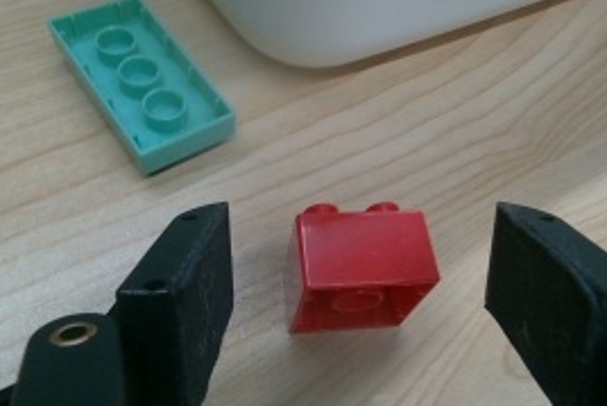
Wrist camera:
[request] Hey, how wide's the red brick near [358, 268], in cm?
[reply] approx. 3.1 cm
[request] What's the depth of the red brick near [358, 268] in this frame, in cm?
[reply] approx. 11.0 cm
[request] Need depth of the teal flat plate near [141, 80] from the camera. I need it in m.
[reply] approx. 0.159 m
